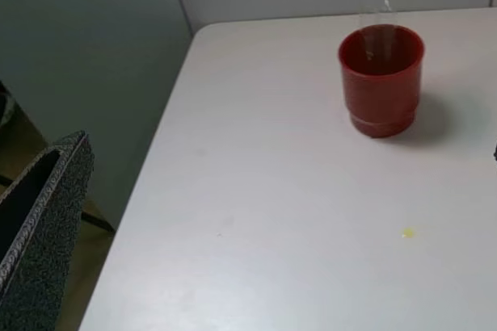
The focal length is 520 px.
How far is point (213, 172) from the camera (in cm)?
56.0
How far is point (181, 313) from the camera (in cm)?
46.5
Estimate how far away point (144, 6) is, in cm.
76.0
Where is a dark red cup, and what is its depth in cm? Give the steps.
Position in the image: (389, 115)
Endpoints: (381, 25), (381, 136)
Span in pixels = 136 − 25 = 111 px
Actual span ≈ 11.3 cm
Depth = focal length × actual span / span in pixels = 520 × 11.3 / 111 = 52.9 cm
